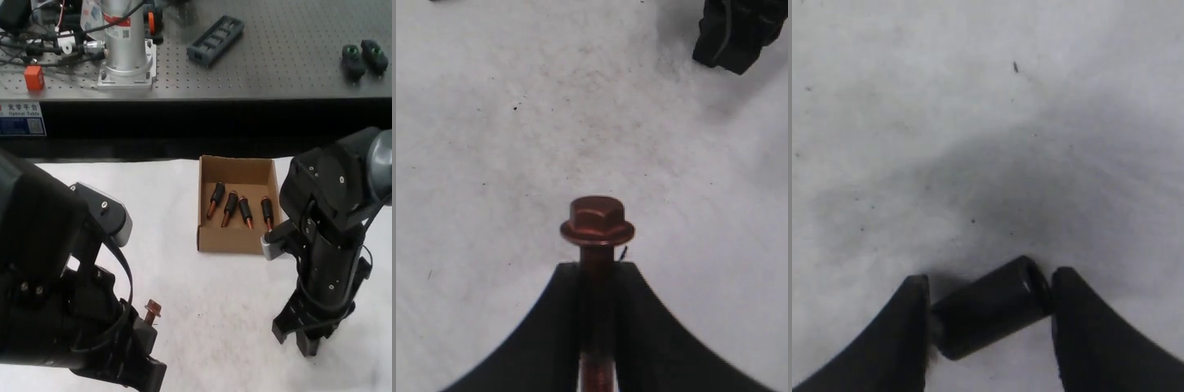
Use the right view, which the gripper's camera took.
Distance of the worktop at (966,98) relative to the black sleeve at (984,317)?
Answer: 6.1 centimetres
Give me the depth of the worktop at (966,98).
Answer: 9.7 centimetres
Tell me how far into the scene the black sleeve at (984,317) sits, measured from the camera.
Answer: 11.6 centimetres
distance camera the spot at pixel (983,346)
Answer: 12.3 centimetres
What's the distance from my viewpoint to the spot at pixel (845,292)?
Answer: 12.1 centimetres
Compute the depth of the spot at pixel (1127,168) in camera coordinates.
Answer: 10.8 centimetres
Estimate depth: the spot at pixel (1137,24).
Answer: 9.2 centimetres
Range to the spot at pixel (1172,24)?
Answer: 9.2 centimetres
